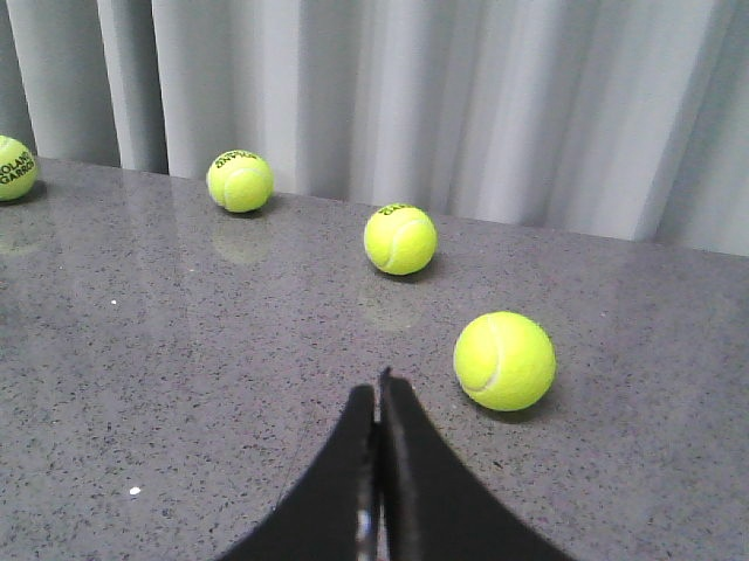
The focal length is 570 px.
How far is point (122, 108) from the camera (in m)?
0.69
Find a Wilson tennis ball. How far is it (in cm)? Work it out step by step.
Position in the image: (238, 178)
Endpoints: (217, 158), (262, 203)
Size in pixels = sqrt((262 - 217)**2 + (203 - 158)**2) = 64 px
Real size ~ 6.6 cm
Depth = focal length * real size / size in pixels = 570 * 6.6 / 64 = 58.8 cm
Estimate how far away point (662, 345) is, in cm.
48.2
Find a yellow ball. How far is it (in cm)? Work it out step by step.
Position in the image: (503, 359)
Endpoints: (454, 361), (555, 361)
Size in pixels = 555 - 454 = 101 px
Real size ~ 6.6 cm
Depth = focal length * real size / size in pixels = 570 * 6.6 / 101 = 37.2 cm
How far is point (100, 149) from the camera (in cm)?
76.0
